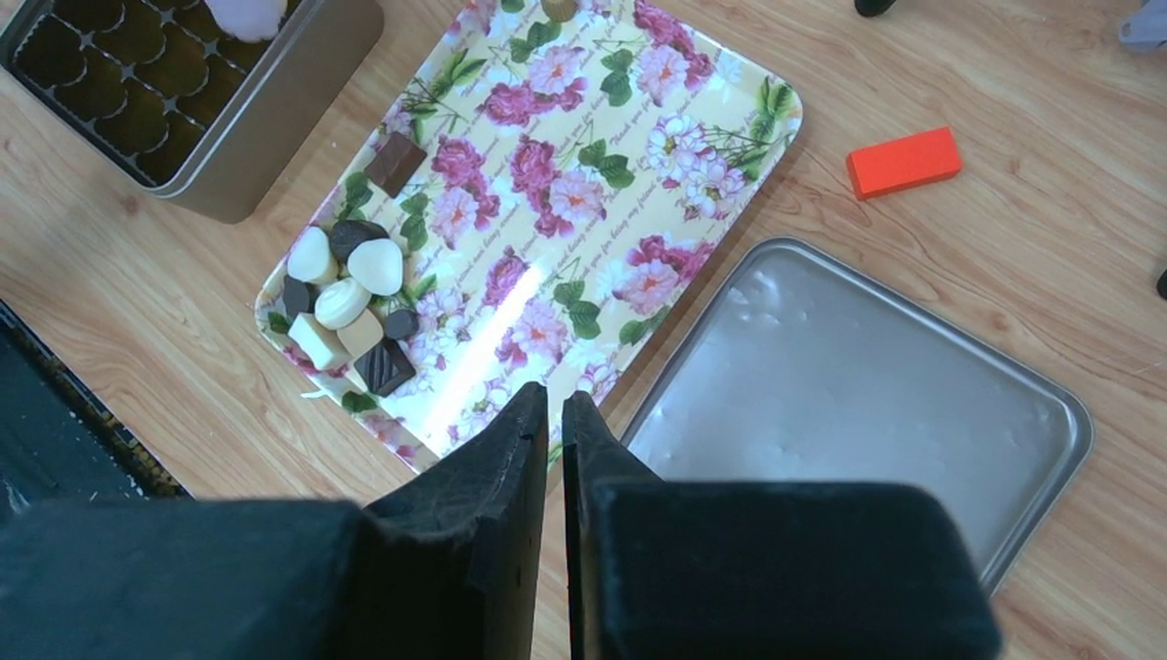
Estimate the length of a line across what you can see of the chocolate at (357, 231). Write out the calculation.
True size ≈ 3.0 cm
Opposite edges: (330, 248), (374, 222)
Apparent size = √((374 − 330)² + (248 − 222)²) = 51 px
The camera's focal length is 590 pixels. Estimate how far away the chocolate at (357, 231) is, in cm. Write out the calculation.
Depth = focal length × true size / apparent size = 590 × 3.0 / 51 = 34.7 cm
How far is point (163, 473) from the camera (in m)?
0.401
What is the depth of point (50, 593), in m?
0.031
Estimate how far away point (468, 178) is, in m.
0.361
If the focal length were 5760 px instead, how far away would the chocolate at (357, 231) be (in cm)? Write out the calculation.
Depth = focal length × true size / apparent size = 5760 × 3.0 / 51 = 338.8 cm
